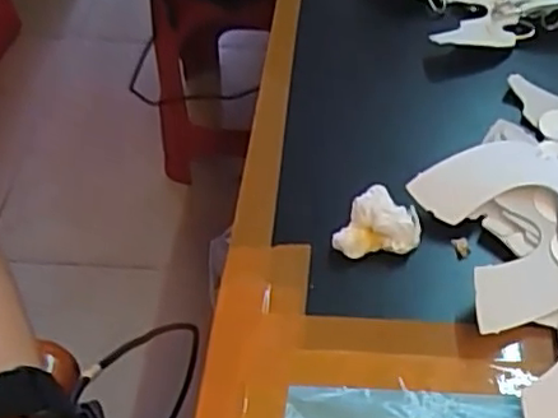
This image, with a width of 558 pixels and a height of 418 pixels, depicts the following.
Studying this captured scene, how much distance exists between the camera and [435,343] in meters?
0.390

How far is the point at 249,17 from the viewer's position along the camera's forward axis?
1.049 metres

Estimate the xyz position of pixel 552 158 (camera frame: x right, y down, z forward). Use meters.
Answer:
(0.173, -0.032, 0.449)

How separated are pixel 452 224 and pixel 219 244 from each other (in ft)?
2.128

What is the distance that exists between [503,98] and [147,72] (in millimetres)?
774

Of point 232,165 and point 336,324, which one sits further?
point 232,165

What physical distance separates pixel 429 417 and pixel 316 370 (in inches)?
2.51

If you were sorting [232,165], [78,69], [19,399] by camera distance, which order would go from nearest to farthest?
[19,399], [232,165], [78,69]

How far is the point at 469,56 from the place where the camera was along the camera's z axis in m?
0.513

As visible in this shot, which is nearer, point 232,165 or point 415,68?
point 415,68

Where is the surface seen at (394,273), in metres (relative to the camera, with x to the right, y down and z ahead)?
(0.068, 0.038, 0.427)

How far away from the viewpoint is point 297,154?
597mm

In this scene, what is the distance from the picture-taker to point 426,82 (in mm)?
519

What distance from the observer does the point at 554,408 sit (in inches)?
13.83

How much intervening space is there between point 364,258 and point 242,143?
877 millimetres

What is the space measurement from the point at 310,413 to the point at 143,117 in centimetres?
122.0

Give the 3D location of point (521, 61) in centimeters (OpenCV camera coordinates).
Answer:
(17.8, -10.8, 52.4)

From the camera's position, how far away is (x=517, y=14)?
53.5 centimetres

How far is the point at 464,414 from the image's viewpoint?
363 mm

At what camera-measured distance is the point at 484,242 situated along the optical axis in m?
0.432

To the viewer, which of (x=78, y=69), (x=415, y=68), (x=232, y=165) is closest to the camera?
(x=415, y=68)

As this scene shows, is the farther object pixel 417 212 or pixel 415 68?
pixel 415 68

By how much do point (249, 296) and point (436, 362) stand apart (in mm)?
110
